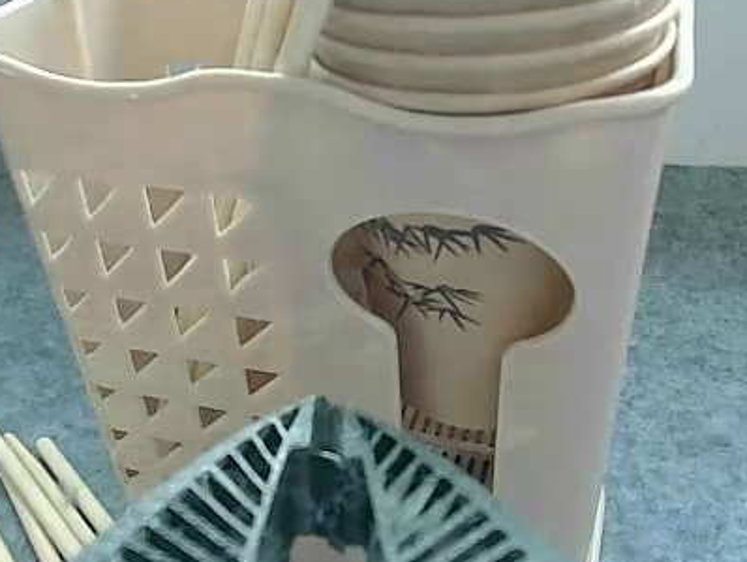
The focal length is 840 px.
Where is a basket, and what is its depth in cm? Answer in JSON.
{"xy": [198, 281], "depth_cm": 18.8}
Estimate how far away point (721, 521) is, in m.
0.260
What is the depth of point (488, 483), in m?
0.206
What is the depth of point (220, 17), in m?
0.226
